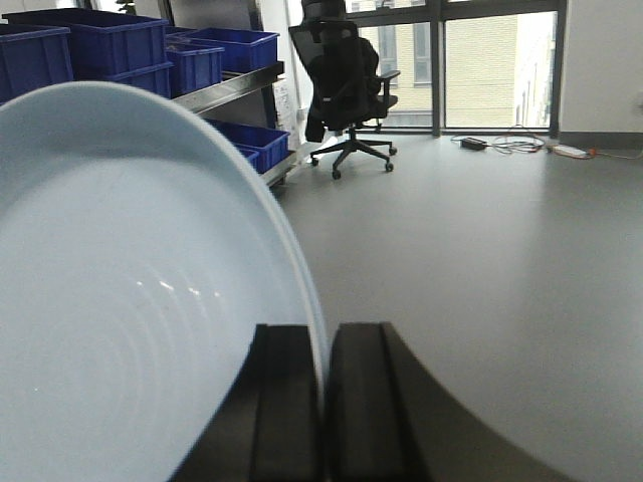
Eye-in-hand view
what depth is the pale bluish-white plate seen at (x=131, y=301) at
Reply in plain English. Looking through the camera, the pale bluish-white plate seen at (x=131, y=301) is about 163 millimeters away.
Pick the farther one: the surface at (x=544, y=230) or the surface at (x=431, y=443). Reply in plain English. Of the pair the surface at (x=544, y=230) and the surface at (x=431, y=443), the one farther out is the surface at (x=544, y=230).
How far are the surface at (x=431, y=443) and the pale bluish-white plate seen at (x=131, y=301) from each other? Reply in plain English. A string stretched from the surface at (x=431, y=443) to the pale bluish-white plate seen at (x=131, y=301) would measure 120 millimeters.
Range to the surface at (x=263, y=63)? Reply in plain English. From the viewpoint of this photo, the surface at (x=263, y=63) is 2590 millimeters away.
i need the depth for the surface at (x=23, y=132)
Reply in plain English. Relative to the camera, the surface at (x=23, y=132) sits at a depth of 164 millimeters.
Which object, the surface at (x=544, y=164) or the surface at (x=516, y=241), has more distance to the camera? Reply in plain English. In terms of distance to the camera, between the surface at (x=544, y=164) and the surface at (x=516, y=241) the larger belongs to the surface at (x=544, y=164).
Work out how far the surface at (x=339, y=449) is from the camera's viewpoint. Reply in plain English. The estimated depth of the surface at (x=339, y=449) from the camera is 80 millimeters.
